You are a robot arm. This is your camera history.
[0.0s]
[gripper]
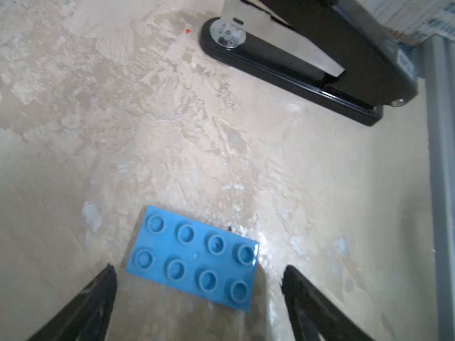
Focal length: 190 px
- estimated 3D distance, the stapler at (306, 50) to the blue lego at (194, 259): 145 mm.
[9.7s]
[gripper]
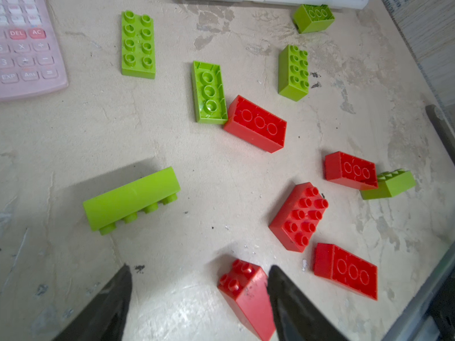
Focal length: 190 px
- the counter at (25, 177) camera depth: 120 mm.
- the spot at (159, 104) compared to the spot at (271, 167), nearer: The spot at (159, 104).
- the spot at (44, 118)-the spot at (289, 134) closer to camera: The spot at (44, 118).
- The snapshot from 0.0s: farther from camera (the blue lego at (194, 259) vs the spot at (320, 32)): The spot at (320, 32).
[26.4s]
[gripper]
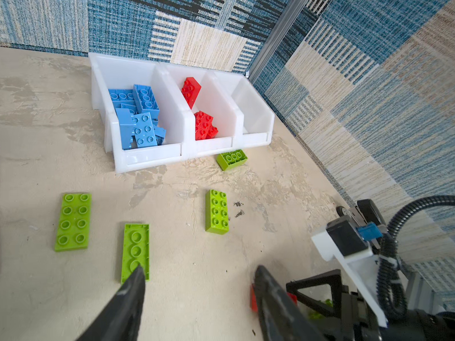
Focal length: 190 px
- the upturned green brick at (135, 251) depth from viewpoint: 227 mm.
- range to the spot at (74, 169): 240 mm.
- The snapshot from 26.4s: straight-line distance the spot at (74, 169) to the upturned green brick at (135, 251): 139 mm.
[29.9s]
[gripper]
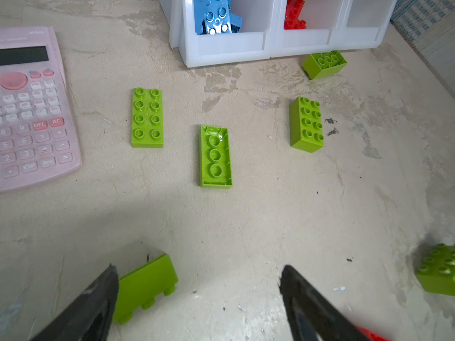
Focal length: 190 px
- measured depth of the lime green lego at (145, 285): 126 mm.
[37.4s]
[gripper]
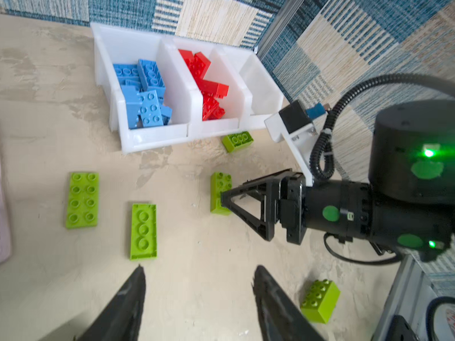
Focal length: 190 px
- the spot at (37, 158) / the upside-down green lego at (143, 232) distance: 158 mm.
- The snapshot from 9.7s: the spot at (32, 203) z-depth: 119 mm.
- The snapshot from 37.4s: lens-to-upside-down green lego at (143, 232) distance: 233 mm.
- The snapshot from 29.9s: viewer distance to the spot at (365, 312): 220 mm.
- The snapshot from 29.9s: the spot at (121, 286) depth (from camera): 120 mm.
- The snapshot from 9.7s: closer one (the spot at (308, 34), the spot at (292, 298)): The spot at (292, 298).
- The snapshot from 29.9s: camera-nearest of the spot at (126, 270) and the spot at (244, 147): The spot at (126, 270).
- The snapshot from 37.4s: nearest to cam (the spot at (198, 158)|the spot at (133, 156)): The spot at (133, 156).
